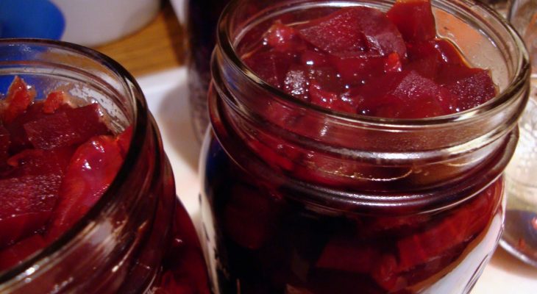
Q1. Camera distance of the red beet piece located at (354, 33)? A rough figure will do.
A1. Approx. 20 centimeters

